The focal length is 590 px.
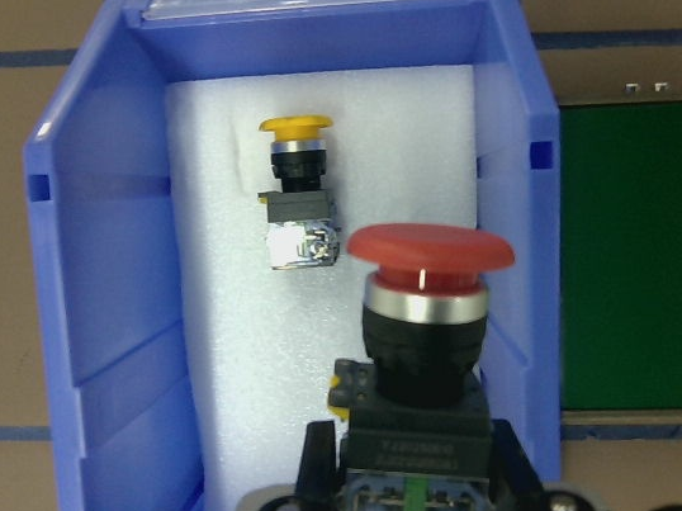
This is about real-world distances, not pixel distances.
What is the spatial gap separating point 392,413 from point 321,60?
0.234 metres

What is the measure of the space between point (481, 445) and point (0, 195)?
35.6 centimetres

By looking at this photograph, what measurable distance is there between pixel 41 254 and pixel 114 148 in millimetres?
68

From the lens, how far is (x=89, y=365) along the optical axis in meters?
0.251

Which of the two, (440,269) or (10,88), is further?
(10,88)

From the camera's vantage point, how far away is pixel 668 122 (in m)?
0.271

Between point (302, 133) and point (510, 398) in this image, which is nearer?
point (510, 398)

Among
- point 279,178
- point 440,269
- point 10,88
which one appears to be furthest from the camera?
point 10,88

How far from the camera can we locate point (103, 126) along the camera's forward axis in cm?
26.8

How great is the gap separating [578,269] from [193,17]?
22.5cm

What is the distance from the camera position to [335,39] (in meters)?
0.301

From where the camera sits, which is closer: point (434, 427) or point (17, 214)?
point (434, 427)

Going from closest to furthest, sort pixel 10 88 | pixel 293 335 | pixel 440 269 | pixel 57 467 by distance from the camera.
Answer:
pixel 440 269
pixel 57 467
pixel 293 335
pixel 10 88

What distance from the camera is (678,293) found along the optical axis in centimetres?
28.0

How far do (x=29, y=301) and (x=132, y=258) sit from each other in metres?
0.135

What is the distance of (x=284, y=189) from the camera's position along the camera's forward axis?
30.9 centimetres

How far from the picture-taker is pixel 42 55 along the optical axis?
14.28 inches

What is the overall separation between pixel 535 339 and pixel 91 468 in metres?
0.189

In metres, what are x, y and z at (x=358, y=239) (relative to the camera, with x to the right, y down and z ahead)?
(0.004, -0.004, 0.138)

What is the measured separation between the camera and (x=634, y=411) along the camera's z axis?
28.7 cm

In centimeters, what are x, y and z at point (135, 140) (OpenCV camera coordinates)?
(-10.4, -5.8, 29.9)

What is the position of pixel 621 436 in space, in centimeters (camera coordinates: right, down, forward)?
(17.5, 11.3, 36.3)

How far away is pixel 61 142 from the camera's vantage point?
23.6 centimetres
